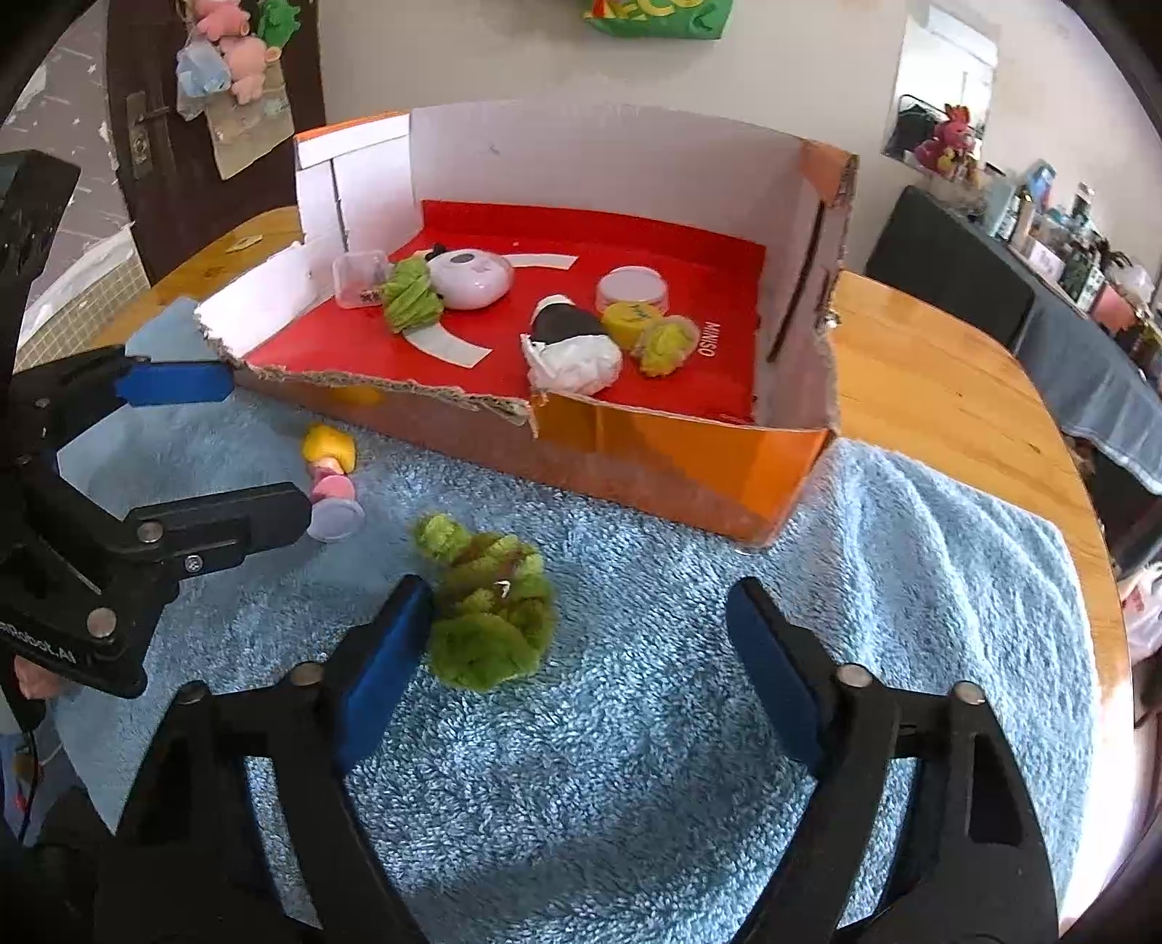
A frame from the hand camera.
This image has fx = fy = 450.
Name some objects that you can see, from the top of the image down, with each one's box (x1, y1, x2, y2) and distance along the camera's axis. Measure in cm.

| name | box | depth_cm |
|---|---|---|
| cardboard box | [198, 102, 857, 545] | 23.7 |
| white computer mouse | [428, 248, 514, 311] | 21.2 |
| clear plastic container | [333, 251, 391, 309] | 22.3 |
| green fuzzy toy | [381, 256, 444, 334] | 19.5 |
| clear plastic container | [597, 266, 669, 315] | 22.9 |
| black and white toy | [521, 295, 622, 396] | 16.4 |
| yellow round container | [601, 302, 663, 351] | 19.9 |
| green fuzzy toy | [414, 513, 557, 692] | 9.8 |

